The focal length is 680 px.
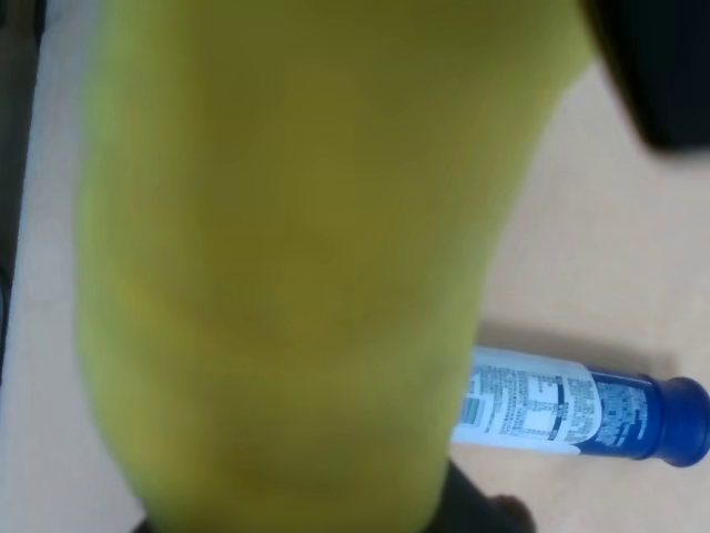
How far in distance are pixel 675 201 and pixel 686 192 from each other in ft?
0.037

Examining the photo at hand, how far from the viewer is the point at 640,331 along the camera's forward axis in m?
0.408

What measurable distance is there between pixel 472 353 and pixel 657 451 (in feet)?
0.365

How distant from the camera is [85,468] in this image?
0.314 metres

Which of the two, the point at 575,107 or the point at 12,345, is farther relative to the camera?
the point at 575,107

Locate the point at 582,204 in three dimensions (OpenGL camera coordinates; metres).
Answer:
(0.134, 0.046, -0.414)

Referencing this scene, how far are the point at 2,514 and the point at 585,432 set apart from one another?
0.273m

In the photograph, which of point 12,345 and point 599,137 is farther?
point 599,137

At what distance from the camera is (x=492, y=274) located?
0.388 metres

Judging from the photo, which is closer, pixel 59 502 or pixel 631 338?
pixel 59 502

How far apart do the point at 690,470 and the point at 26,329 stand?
14.48 inches

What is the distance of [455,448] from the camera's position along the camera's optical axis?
14.35 inches

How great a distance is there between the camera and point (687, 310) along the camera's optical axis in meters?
0.421

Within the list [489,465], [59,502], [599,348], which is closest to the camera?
[59,502]

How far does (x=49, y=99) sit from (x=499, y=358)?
0.833ft

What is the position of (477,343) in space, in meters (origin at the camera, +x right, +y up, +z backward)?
(0.064, -0.035, -0.377)

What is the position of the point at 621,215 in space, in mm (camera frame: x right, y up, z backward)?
(159, 40, -420)

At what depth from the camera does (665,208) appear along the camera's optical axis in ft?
1.411

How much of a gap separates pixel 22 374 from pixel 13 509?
0.059 meters

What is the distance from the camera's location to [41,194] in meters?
0.326

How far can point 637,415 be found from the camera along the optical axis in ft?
1.137

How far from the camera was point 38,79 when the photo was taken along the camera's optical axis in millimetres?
329

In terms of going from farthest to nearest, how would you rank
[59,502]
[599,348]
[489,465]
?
1. [599,348]
2. [489,465]
3. [59,502]
